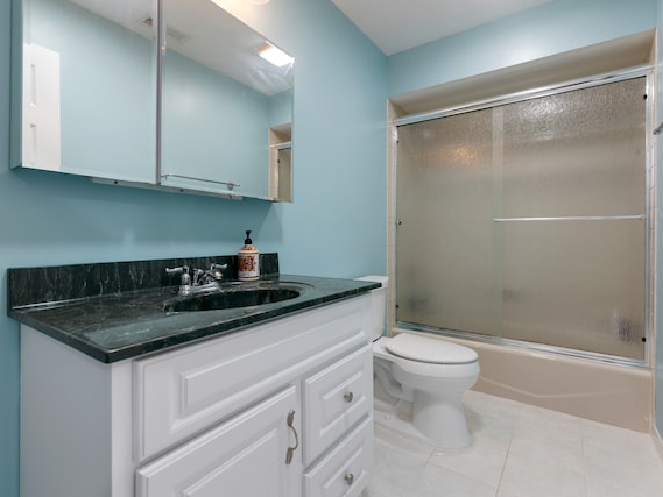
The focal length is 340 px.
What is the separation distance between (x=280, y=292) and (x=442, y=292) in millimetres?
1632

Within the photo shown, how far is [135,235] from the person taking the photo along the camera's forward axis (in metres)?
1.07

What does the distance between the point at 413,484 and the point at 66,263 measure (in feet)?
4.86

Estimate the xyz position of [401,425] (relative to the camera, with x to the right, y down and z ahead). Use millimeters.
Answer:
(365, 928, 1776)

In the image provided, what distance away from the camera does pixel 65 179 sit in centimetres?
92

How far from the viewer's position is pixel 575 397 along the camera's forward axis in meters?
1.94

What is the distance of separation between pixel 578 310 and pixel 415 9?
204 cm

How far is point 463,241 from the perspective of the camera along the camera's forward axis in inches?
96.3

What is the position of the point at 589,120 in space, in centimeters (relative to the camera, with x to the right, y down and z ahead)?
(155, -77, 207)

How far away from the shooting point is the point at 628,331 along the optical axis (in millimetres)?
1929

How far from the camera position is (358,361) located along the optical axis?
1187mm

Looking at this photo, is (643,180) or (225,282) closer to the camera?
(225,282)

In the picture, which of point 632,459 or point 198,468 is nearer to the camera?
point 198,468

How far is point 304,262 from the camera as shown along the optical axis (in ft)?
5.71

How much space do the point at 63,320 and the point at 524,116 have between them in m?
2.59

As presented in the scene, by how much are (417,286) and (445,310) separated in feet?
0.85

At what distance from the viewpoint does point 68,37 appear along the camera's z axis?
2.96 feet

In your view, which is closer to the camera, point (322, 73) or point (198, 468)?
point (198, 468)

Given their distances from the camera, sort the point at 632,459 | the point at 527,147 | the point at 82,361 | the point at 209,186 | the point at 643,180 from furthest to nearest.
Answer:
the point at 527,147
the point at 643,180
the point at 632,459
the point at 209,186
the point at 82,361

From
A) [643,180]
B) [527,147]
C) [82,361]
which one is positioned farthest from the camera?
[527,147]

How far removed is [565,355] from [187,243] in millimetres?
2190

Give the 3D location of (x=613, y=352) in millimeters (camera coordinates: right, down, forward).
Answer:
(1612, 593, 1963)

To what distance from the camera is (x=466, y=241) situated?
2.43 metres
